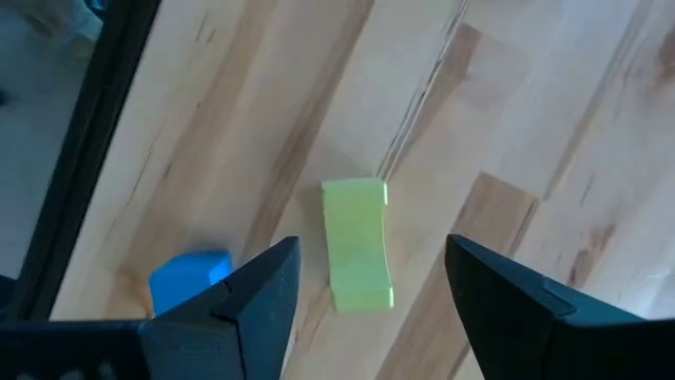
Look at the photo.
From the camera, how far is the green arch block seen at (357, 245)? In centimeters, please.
It's about 16.4 cm away.
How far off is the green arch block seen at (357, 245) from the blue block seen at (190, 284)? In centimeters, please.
About 7.9 cm.
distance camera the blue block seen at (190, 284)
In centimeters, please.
Roughly 15.6 cm.
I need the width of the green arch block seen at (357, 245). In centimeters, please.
2.7 cm wide.
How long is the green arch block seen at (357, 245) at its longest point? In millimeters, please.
Roughly 64 mm at its longest.
